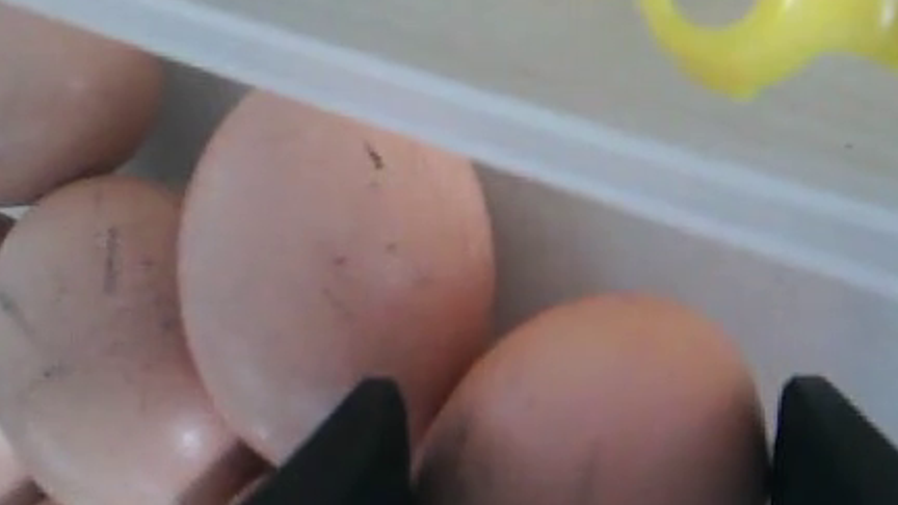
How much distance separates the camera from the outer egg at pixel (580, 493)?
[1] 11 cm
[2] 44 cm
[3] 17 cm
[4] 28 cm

[1]

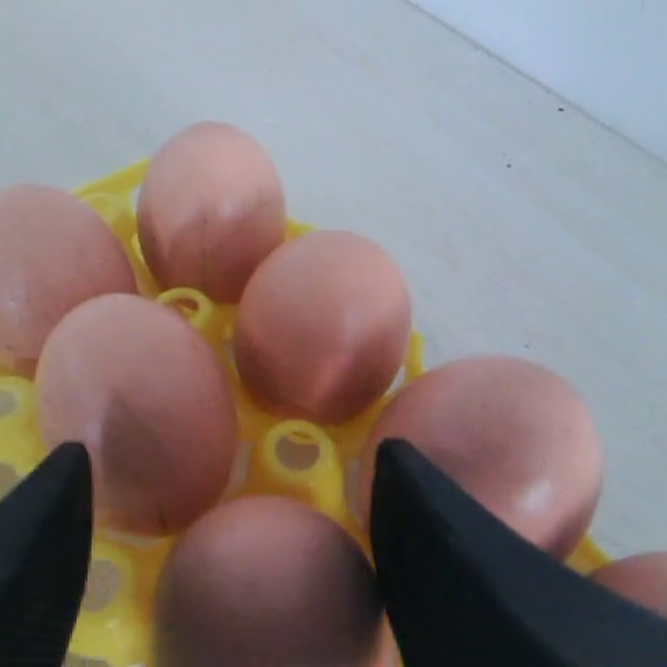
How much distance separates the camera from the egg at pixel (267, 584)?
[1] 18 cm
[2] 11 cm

[2]

